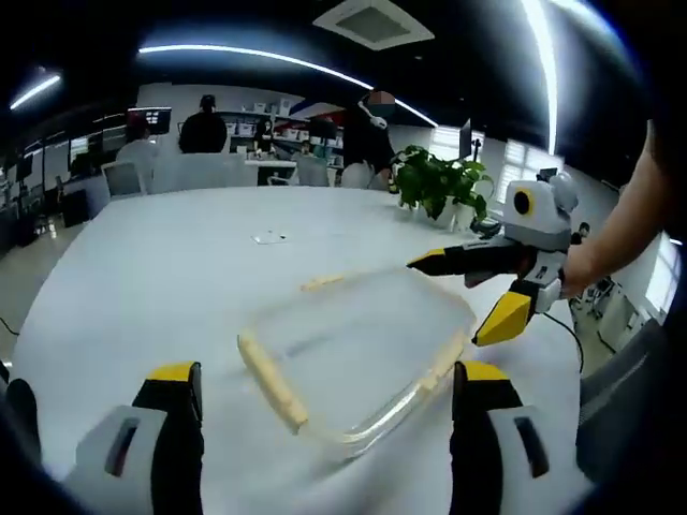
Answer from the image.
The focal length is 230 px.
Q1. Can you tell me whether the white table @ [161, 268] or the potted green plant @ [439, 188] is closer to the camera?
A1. the white table

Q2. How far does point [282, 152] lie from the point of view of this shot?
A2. 457.9 centimeters

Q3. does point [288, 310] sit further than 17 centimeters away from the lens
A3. yes

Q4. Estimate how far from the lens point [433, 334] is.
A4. 24.2 centimeters

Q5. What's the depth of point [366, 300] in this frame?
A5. 28.8 centimeters

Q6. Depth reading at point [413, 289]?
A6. 33.2 centimeters

